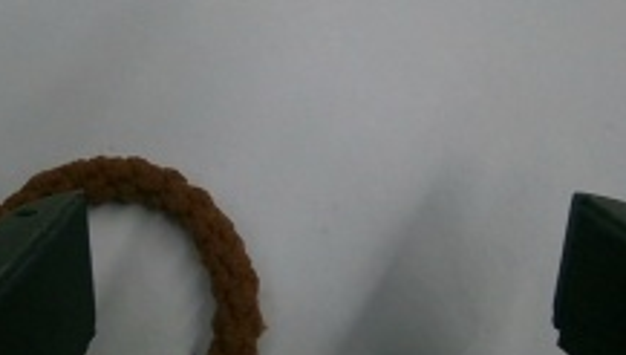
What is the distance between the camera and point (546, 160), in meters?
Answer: ~0.145 meters.
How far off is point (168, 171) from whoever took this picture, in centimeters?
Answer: ~12.2 centimeters.
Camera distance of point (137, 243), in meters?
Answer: ~0.120 meters.
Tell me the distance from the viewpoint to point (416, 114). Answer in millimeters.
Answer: ~142 millimeters.
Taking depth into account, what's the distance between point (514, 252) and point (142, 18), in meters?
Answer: ~0.095 meters.
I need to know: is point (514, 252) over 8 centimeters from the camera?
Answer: Yes.
